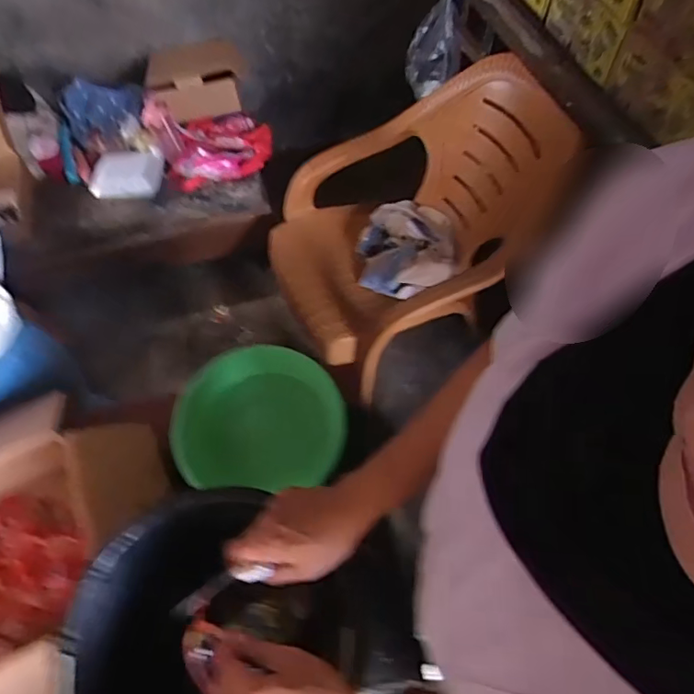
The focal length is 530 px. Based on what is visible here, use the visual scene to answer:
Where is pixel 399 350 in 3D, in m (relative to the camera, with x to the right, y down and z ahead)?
(0.157, 0.009, 1.628)

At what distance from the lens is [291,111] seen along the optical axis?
1.981m

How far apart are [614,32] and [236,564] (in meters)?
1.111

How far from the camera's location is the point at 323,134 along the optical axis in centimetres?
211.5

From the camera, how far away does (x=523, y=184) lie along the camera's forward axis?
4.117ft

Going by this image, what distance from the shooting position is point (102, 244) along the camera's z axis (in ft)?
4.964

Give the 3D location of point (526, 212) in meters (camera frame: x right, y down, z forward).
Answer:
(0.416, -0.314, 1.248)

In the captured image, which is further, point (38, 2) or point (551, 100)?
point (38, 2)

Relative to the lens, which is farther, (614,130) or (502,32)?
(502,32)

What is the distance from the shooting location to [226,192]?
1.531m

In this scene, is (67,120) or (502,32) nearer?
(502,32)

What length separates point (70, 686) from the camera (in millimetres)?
487

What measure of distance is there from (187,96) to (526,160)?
37.75 inches

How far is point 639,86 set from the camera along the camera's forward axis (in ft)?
3.212

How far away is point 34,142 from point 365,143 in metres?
0.969

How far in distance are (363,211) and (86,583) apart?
1.213 metres

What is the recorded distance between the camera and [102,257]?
1.547 m

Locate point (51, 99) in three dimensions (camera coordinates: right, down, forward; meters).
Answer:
(-0.926, -0.776, 1.611)

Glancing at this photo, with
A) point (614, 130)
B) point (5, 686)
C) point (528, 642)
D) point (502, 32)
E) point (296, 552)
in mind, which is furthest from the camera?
point (502, 32)

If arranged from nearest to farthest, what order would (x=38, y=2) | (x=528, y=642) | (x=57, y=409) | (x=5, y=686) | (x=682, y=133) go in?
(x=528, y=642), (x=5, y=686), (x=57, y=409), (x=682, y=133), (x=38, y=2)

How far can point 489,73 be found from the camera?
1.314 metres

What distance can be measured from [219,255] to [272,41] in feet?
2.360

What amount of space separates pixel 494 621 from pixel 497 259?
1.045 metres
